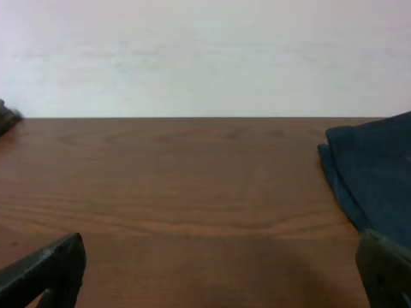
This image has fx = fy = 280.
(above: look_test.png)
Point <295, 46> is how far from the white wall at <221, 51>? Straight line: 0.137 metres.
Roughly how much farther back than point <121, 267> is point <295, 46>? It's 0.213 metres farther away.
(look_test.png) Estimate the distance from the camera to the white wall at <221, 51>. Somewhere near 0.523 metres.
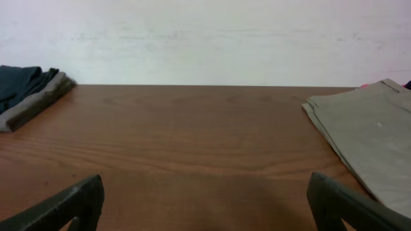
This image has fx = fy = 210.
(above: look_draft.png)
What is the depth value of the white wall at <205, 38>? That's 0.528 metres.
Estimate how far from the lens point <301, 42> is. 0.507 metres.
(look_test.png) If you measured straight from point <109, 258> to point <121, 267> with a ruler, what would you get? The distance is about 0.019 metres.
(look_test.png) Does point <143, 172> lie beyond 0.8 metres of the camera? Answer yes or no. No
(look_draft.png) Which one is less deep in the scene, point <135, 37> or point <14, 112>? Should be point <14, 112>.
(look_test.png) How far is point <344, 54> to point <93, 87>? Close to 0.506 metres.
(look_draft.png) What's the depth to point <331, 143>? Estimated at 0.358 metres.
